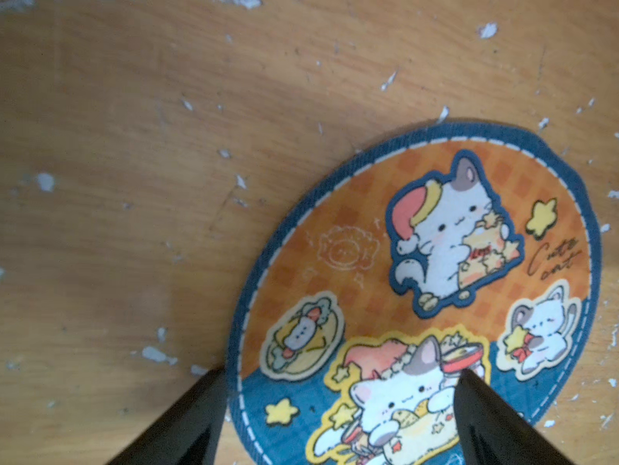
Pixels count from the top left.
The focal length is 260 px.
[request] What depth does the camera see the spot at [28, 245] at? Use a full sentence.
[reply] The camera is separated from the spot at [28, 245] by 0.077 m.
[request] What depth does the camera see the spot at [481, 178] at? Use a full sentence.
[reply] The camera is separated from the spot at [481, 178] by 0.092 m.
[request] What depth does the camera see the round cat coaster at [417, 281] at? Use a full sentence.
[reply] The camera is separated from the round cat coaster at [417, 281] by 0.099 m.
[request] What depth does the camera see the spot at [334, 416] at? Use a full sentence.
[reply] The camera is separated from the spot at [334, 416] by 0.107 m.
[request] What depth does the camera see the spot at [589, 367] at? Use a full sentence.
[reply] The camera is separated from the spot at [589, 367] by 0.140 m.
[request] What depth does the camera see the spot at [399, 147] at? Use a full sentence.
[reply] The camera is separated from the spot at [399, 147] by 0.085 m.
